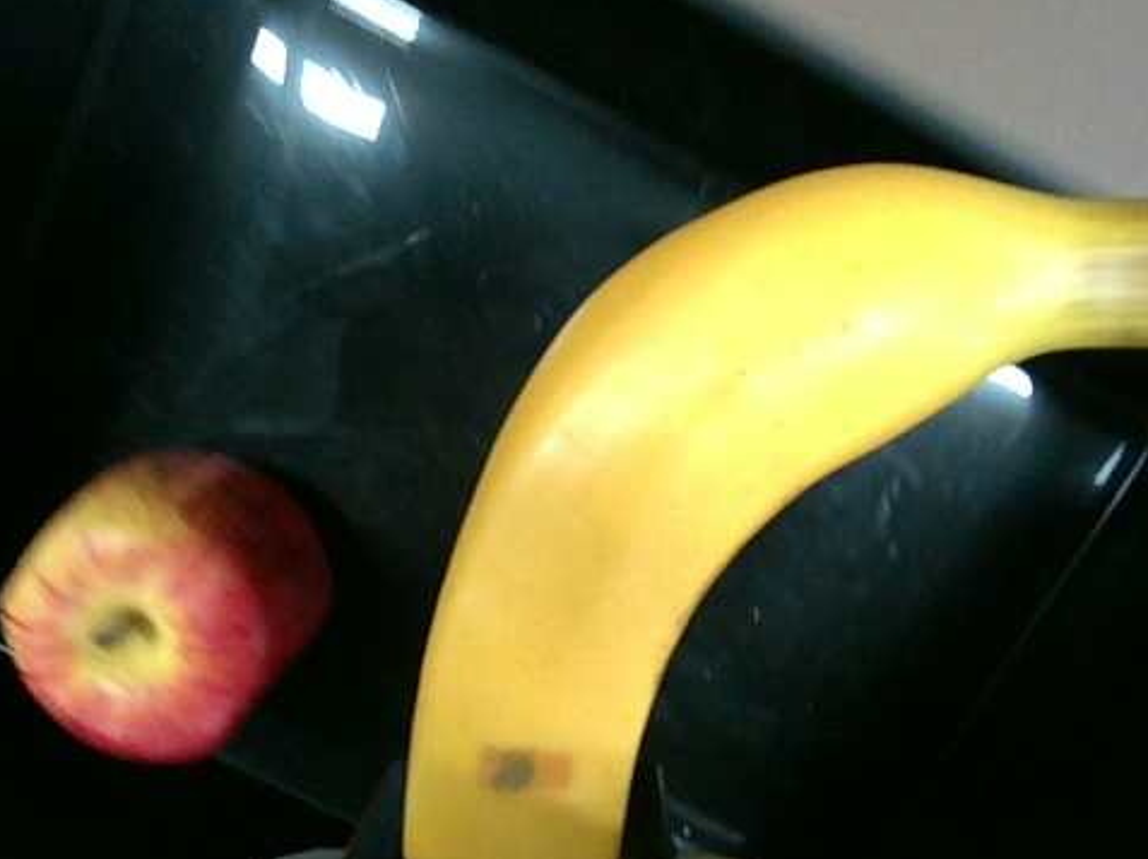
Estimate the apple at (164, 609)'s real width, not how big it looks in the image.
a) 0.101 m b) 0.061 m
b
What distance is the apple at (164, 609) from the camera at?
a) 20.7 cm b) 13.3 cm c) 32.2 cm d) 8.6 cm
a
